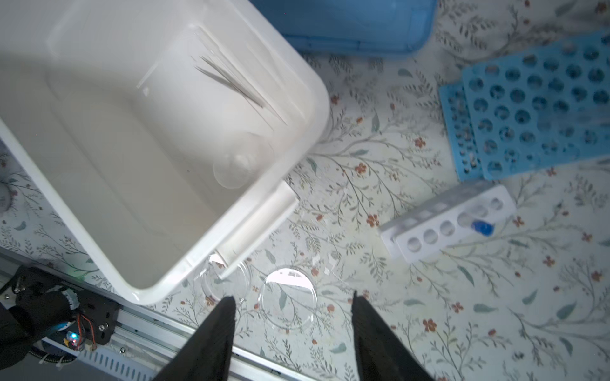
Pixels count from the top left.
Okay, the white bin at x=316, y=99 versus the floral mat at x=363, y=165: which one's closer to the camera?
the white bin
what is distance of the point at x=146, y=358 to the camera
about 0.367 meters
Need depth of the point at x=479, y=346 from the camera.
about 0.304 meters
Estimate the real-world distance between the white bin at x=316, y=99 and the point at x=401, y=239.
about 0.204 meters
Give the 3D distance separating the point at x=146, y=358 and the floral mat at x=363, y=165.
about 0.473 meters
